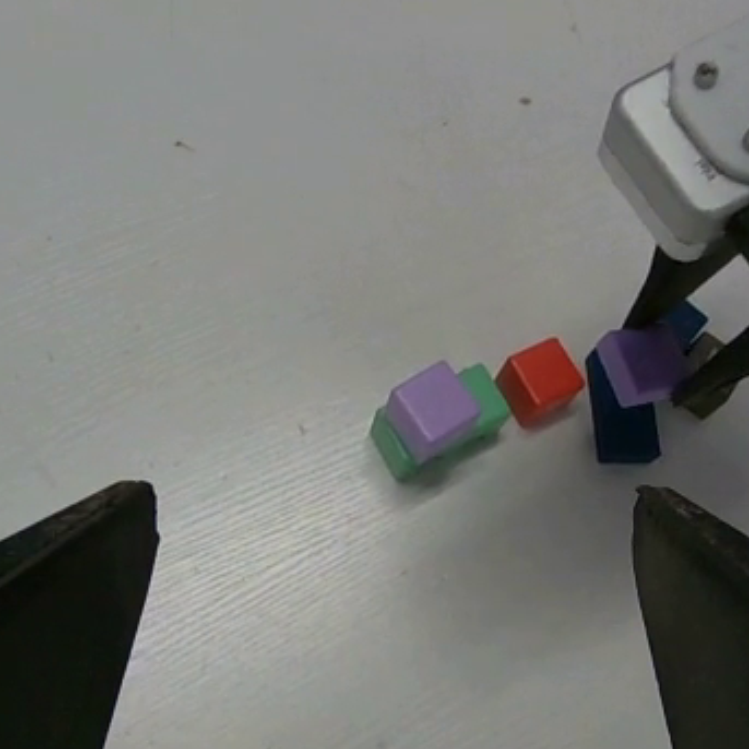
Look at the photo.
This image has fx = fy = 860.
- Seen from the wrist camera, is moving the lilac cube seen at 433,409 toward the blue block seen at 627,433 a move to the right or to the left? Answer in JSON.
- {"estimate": "right"}
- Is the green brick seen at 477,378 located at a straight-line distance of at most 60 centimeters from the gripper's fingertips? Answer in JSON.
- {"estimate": true}
